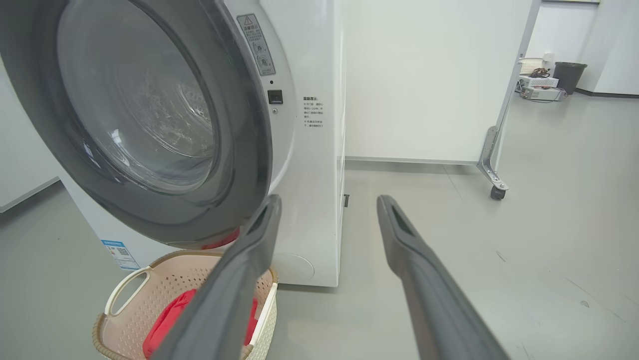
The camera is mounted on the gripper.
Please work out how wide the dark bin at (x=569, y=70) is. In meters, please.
About 0.262 m across.
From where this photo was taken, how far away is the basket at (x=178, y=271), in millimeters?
560 mm.
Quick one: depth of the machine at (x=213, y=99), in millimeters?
Roughly 305 mm.
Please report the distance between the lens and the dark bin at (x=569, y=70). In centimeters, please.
Roughly 236.9 cm.
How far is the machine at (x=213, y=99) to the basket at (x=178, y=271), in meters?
Roughly 0.434 m in a straight line.
